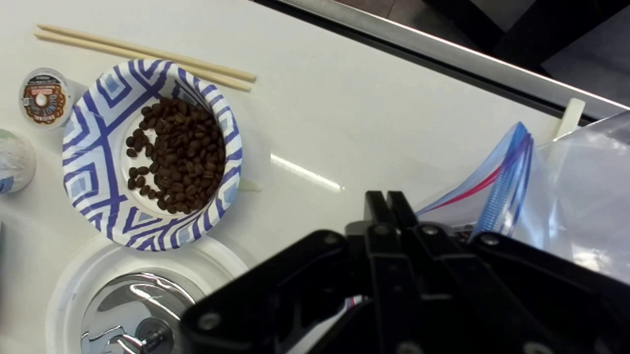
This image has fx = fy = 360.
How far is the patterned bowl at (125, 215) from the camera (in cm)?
29.1
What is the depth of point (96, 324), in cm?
33.2
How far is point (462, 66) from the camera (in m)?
0.301
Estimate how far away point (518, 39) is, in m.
0.752
